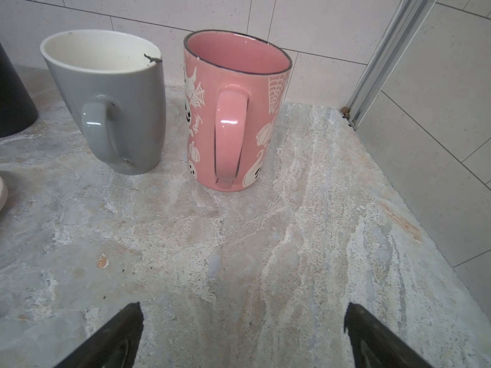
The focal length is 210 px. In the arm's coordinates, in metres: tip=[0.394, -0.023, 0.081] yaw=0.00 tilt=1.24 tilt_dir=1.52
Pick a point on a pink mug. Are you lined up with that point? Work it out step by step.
Pink mug: pixel (220, 166)
Going straight down, the gripper lands at: (224, 349)
Error right in the image ~ -0.015 m
Error up in the image ~ 0.089 m
Image right, in the arm's axes = (cos(yaw), sin(yaw)) = (cos(0.00), sin(0.00)) = (1.000, 0.000)
Image up, in the arm's axes = (-sin(yaw), cos(yaw)) = (0.000, 1.000)
Move = error right * image right + error up * image up = -0.015 * (1.000, 0.000) + 0.089 * (0.000, 1.000) = (-0.015, 0.089) m
Goal = tip + move = (0.394, -0.023) + (-0.015, 0.089) = (0.379, 0.066) m
Length of the move = sqrt((-0.015)**2 + 0.089**2) = 0.090 m
Lined up (within 0.02 m)? 0.090 >= 0.02, so no
